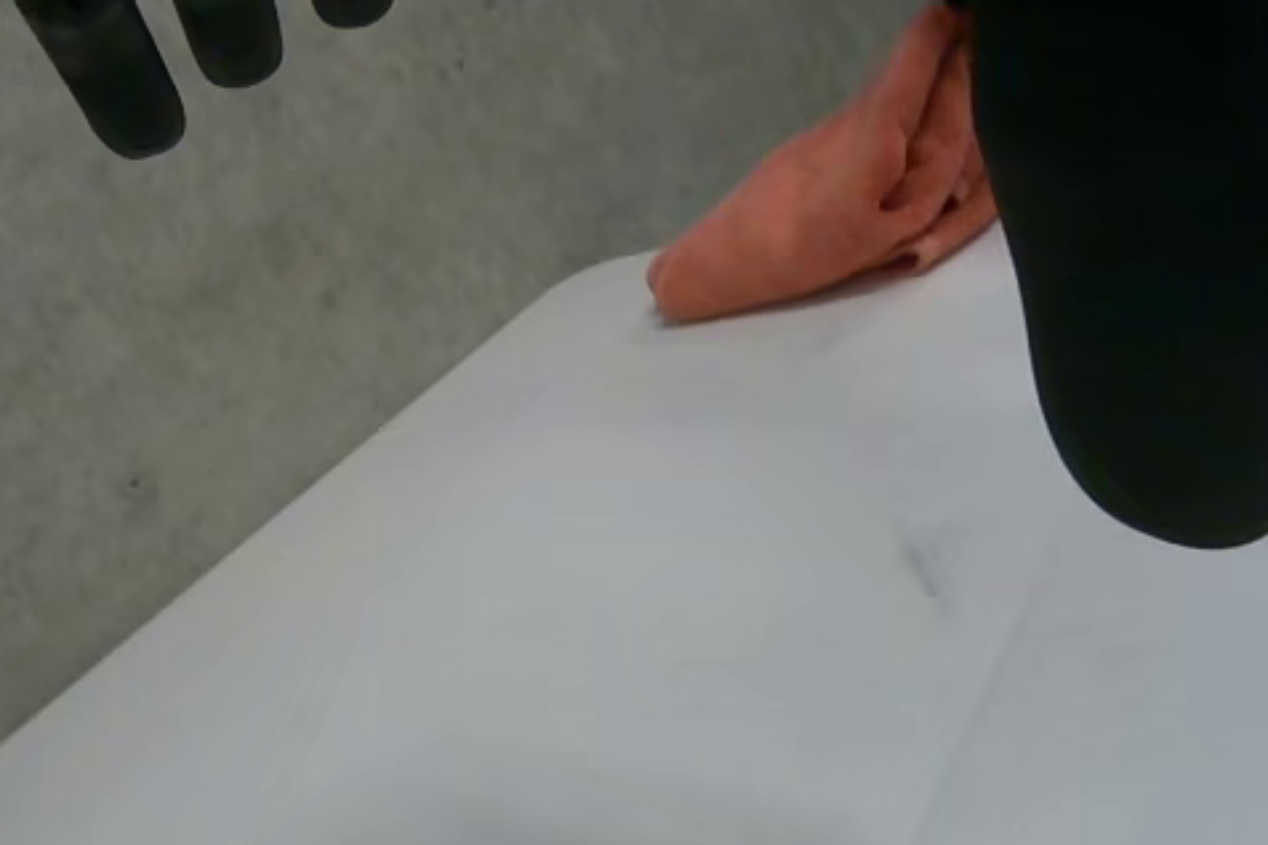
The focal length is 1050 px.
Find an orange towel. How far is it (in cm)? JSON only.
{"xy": [883, 185], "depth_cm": 53.4}
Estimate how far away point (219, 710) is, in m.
0.500
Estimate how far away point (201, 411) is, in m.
0.712
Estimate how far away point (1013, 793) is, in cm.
25.2
